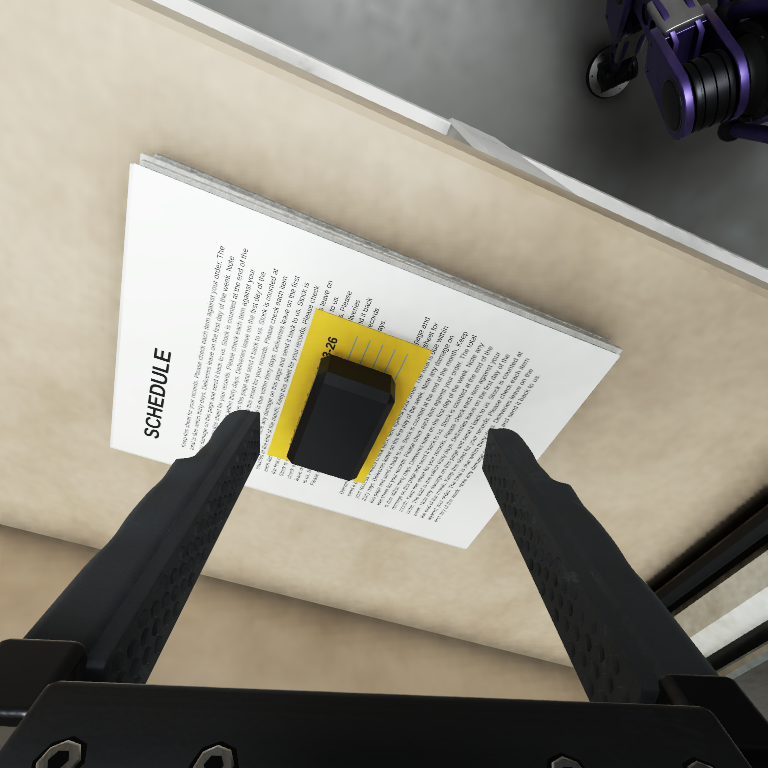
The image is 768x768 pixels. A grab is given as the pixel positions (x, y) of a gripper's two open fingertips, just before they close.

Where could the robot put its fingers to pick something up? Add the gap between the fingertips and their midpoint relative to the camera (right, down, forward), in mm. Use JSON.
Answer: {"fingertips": [[290, 391], [392, 425]], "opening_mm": 73, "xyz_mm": [-28, 17, 309]}

